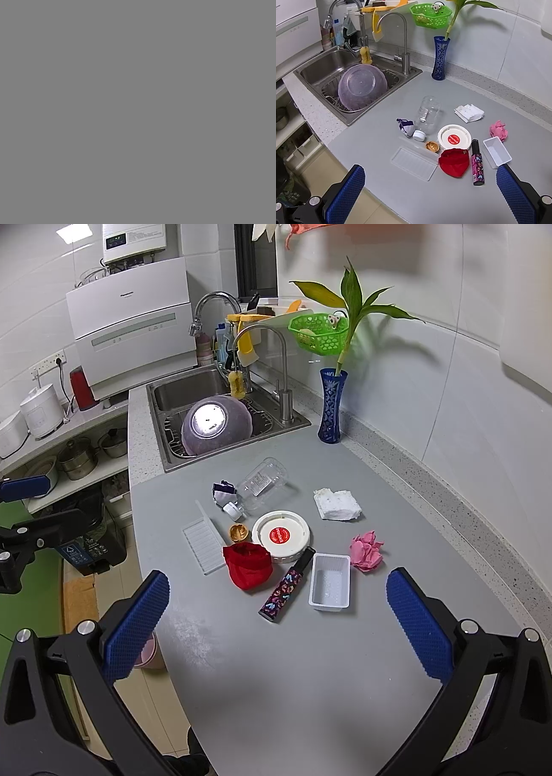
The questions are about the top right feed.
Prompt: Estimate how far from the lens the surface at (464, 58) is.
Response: 582 millimetres

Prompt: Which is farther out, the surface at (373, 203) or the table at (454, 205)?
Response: the surface at (373, 203)

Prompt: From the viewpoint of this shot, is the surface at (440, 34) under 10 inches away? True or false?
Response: false

